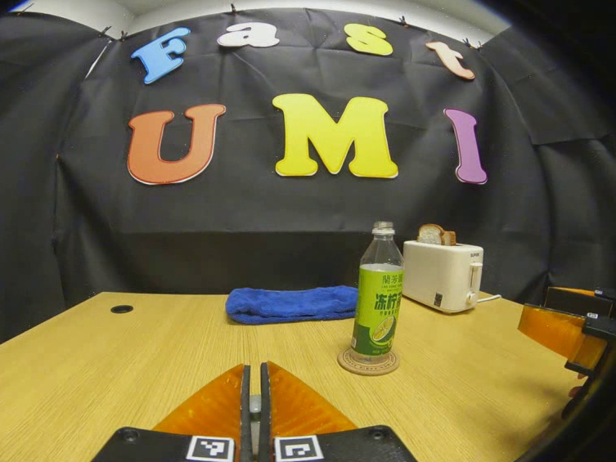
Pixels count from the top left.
Point to a white toaster. -> (x=442, y=274)
Find the green-labelled plastic bottle and give the pixel. -> (x=377, y=303)
depth of pixel (x=413, y=138)
A rough figure will do. Tell me briefly. -> Maybe 69 centimeters.
